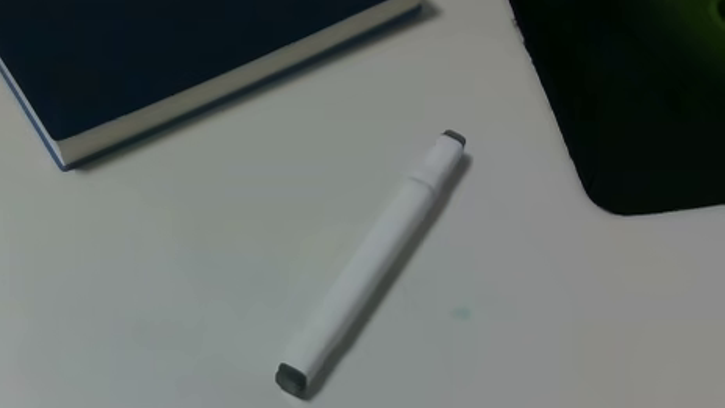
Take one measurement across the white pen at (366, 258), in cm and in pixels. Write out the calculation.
Actual size ~ 1.7 cm
Endpoints: (355, 251), (387, 272)
Size in the image = sqrt((387 - 355)**2 + (272 - 251)**2) = 38 px
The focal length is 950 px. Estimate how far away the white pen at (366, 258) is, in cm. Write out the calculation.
Depth = focal length * actual size / size in the image = 950 * 1.7 / 38 = 42.5 cm
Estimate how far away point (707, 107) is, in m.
0.466
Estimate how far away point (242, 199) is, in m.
0.447
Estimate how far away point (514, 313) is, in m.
0.410
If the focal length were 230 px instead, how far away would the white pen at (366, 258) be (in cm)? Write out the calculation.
Depth = focal length * actual size / size in the image = 230 * 1.7 / 38 = 10.3 cm
